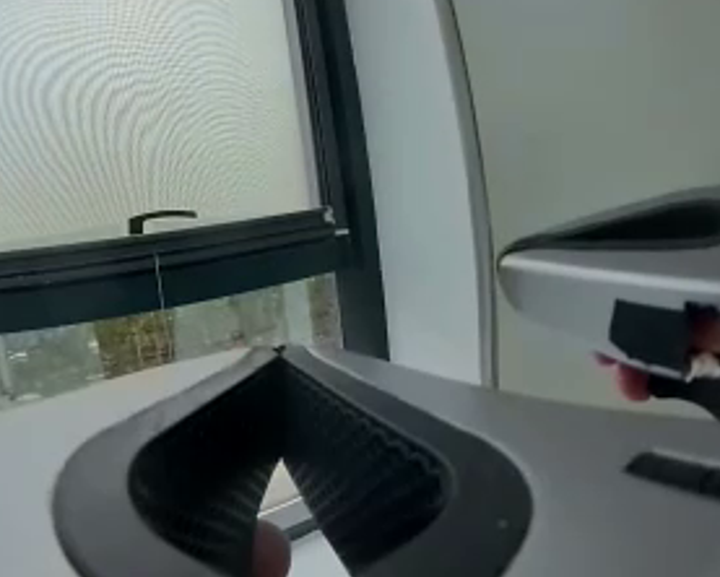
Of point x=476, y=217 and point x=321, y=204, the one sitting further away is point x=321, y=204.
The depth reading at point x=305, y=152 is 0.813 metres.
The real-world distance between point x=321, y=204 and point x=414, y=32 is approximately 0.399 metres.
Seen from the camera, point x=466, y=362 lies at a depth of 0.750 metres.
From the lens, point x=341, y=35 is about 0.728 metres away.
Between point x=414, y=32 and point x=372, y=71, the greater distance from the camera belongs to point x=372, y=71.
